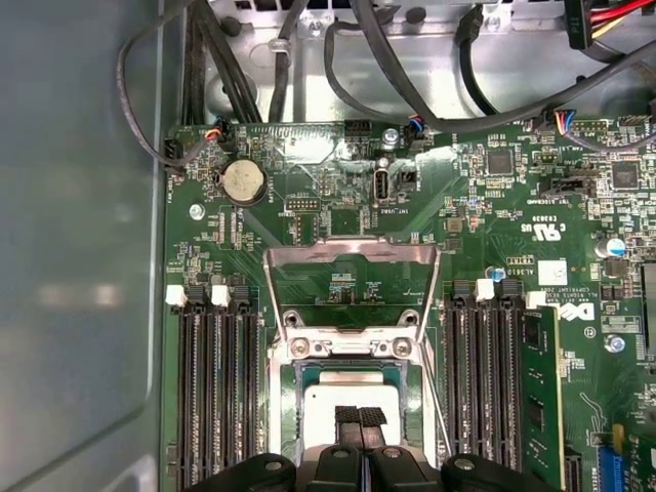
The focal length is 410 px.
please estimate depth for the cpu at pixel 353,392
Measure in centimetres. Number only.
18.0

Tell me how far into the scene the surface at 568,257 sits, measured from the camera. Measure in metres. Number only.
0.188

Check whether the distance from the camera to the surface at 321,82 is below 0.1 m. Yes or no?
no

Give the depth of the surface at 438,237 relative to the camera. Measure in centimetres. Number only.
19.2

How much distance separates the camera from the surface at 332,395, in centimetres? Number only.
18.0

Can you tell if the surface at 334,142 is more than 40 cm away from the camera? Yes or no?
no

